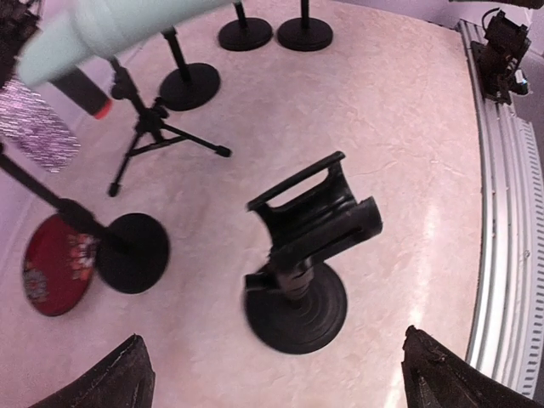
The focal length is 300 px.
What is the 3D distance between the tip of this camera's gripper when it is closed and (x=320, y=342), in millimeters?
234

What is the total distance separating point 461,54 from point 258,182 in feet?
1.729

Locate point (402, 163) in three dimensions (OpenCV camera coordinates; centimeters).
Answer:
(18.4, -5.8, 39.7)

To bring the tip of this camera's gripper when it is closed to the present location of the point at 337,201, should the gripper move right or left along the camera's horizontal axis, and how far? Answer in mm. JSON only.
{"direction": "right", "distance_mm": 27}

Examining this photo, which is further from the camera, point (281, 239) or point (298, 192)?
point (298, 192)

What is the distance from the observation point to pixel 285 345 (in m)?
0.303

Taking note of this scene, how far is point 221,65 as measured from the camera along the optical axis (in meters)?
0.513

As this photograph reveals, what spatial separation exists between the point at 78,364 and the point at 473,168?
633 millimetres

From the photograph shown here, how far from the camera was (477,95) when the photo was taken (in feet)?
1.479

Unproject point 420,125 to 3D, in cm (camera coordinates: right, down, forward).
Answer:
(23.3, -12.5, 42.5)

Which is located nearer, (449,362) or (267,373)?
(449,362)

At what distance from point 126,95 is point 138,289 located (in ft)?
0.774

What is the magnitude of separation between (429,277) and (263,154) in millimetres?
275

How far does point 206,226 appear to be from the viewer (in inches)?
14.91

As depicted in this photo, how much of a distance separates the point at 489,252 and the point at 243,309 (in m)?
0.331

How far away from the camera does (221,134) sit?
44.1 centimetres

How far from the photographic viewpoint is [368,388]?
280 millimetres

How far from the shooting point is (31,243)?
36.6cm

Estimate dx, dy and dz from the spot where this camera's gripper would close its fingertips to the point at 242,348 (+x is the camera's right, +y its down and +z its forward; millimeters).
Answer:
(-35, 111, 218)

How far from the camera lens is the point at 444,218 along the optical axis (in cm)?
35.7

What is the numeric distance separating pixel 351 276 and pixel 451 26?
2.385 feet

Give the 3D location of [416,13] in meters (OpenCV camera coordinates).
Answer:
(0.371, -0.495, 0.607)

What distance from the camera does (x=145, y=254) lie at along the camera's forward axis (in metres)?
0.352

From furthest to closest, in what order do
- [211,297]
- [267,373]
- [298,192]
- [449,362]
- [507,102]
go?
1. [507,102]
2. [298,192]
3. [211,297]
4. [267,373]
5. [449,362]

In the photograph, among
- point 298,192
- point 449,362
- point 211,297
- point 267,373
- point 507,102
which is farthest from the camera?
point 507,102

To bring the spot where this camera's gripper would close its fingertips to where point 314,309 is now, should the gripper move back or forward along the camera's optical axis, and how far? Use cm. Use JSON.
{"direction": "forward", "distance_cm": 21.7}

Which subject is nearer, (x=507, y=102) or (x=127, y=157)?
(x=127, y=157)
